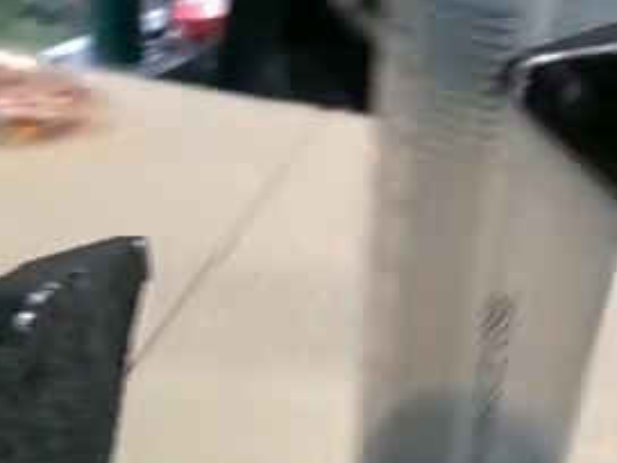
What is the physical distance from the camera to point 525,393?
13.5 cm

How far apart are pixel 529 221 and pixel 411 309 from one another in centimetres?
2.5

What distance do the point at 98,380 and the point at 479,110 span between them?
5.9 cm

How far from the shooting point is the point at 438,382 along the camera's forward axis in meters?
0.138

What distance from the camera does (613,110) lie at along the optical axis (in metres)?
0.111

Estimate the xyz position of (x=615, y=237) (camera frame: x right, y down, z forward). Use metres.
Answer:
(0.045, 0.001, 0.128)

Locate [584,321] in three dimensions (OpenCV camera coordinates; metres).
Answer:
(0.042, 0.014, 0.136)

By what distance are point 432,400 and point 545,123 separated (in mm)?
50

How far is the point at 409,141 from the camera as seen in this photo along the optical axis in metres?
0.125

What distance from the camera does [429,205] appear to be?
125 millimetres

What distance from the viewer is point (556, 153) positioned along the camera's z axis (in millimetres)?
116

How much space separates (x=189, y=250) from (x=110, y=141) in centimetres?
15.3

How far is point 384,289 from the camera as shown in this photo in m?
0.140

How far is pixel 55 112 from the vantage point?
626 millimetres

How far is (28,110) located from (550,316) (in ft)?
1.789

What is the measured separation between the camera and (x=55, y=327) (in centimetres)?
8.0

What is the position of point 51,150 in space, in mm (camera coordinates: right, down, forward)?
(-174, -55, 615)
